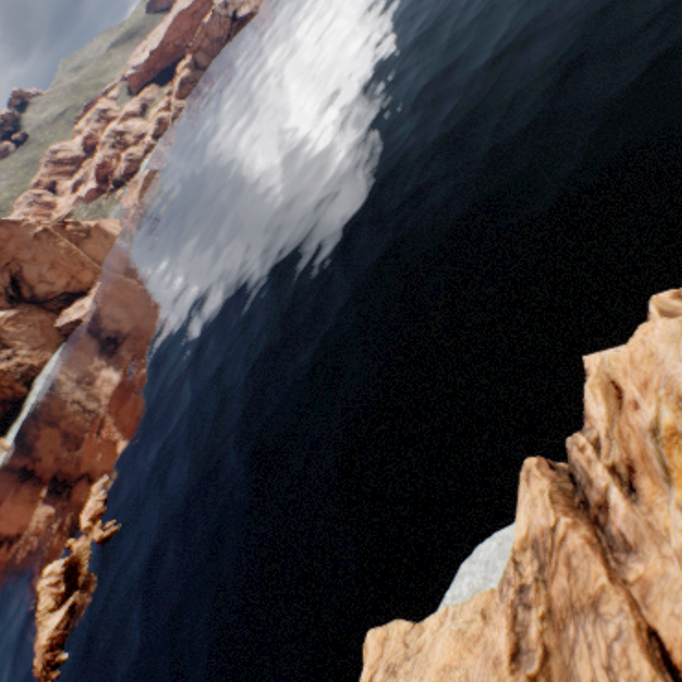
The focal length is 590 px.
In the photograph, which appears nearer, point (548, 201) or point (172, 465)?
point (548, 201)

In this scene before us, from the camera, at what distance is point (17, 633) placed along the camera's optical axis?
56432 mm

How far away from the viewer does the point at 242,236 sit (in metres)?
65.8

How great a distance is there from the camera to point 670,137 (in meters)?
29.6

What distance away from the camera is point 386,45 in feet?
209

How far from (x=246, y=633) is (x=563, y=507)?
90.2ft

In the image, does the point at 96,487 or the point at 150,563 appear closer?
the point at 150,563

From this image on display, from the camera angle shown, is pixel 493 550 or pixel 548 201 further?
pixel 548 201

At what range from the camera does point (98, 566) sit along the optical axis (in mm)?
51422

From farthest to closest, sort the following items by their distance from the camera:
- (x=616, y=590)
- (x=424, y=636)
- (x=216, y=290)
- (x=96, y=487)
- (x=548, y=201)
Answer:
(x=216, y=290)
(x=96, y=487)
(x=548, y=201)
(x=424, y=636)
(x=616, y=590)

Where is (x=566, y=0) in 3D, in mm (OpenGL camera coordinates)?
(16983, 25774, -42212)

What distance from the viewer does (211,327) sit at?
59.4 meters

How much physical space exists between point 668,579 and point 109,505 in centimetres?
5474

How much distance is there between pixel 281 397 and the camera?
144ft

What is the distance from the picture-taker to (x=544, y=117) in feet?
123

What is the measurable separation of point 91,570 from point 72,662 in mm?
7118

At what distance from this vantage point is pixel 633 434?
34.1 feet

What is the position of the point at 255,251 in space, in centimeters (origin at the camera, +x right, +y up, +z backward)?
(-906, 965, -6098)

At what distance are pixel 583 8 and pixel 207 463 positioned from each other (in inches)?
1725

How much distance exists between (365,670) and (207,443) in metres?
26.4

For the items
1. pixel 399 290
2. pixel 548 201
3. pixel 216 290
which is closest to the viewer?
pixel 548 201

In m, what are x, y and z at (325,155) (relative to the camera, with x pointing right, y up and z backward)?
(-1.73, 19.77, -60.43)

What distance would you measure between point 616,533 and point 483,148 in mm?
35173
